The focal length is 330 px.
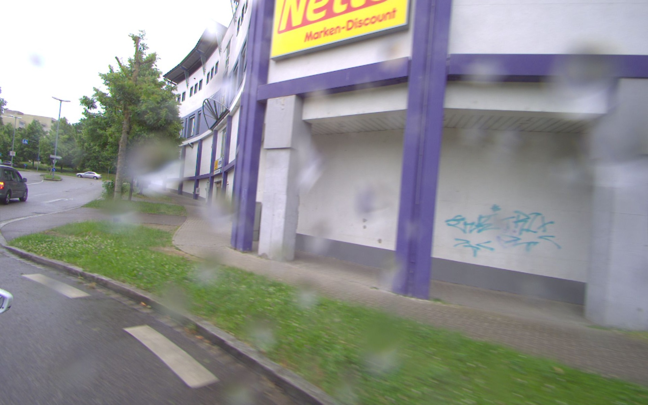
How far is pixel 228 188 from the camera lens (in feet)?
92.3

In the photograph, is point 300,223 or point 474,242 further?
point 300,223

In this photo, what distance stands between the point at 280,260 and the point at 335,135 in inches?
163

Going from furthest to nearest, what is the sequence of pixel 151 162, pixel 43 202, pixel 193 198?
pixel 193 198, pixel 151 162, pixel 43 202

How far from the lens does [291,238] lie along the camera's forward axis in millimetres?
8602

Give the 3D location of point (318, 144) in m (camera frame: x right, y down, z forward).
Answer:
(-0.21, -2.05, 10.53)

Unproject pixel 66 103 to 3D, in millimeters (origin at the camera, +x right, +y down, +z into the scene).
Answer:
(-34550, -13942, 44532)

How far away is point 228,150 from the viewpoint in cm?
2924

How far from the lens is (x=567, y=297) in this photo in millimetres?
7913

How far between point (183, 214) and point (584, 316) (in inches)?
888

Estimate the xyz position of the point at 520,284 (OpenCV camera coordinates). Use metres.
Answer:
(4.75, 1.71, 8.12)

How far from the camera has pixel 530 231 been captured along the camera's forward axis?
8123 mm

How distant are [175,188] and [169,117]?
4235 cm

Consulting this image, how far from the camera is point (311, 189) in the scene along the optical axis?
34.9 ft

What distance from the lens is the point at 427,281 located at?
6.40m

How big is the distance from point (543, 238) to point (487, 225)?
1.31 m

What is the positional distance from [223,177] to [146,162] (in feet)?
20.5

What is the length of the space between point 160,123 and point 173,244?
374 cm

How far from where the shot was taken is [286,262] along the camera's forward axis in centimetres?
834

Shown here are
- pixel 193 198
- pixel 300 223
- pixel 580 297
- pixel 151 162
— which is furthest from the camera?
pixel 193 198

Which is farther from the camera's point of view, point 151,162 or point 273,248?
point 151,162

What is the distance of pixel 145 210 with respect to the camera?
21724 mm

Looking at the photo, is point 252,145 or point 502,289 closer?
point 502,289
